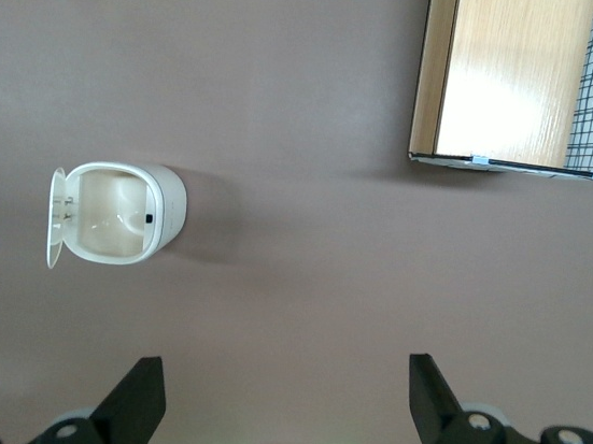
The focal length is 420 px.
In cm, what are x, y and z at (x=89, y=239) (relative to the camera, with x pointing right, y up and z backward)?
(-26.8, -2.2, -55.0)

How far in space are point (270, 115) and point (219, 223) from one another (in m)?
0.19

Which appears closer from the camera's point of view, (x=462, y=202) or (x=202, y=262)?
(x=462, y=202)

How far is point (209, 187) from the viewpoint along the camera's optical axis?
654 mm

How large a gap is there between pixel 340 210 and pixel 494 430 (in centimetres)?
56.2

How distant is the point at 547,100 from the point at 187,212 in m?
0.53

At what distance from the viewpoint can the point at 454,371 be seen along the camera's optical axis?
0.68 metres

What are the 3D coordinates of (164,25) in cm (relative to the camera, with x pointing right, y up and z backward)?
(-19.8, 29.6, -61.9)

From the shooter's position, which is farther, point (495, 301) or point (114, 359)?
point (114, 359)

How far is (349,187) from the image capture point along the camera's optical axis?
0.64 metres

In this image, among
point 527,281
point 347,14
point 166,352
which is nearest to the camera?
point 347,14

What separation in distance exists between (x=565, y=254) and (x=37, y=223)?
0.85 metres

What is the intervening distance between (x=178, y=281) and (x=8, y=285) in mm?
282

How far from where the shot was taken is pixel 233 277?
67.5 centimetres

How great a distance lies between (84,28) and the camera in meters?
0.63

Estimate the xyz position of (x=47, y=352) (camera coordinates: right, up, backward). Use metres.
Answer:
(-0.414, -0.217, -0.715)

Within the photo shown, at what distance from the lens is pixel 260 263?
669 millimetres

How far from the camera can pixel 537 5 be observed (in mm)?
477

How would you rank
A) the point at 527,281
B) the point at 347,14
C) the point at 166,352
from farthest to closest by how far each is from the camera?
the point at 166,352 > the point at 527,281 > the point at 347,14

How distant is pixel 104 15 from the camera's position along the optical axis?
0.62 metres

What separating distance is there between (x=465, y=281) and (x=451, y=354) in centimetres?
12.5

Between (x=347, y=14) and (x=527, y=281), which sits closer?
(x=347, y=14)

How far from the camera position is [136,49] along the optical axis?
627 millimetres
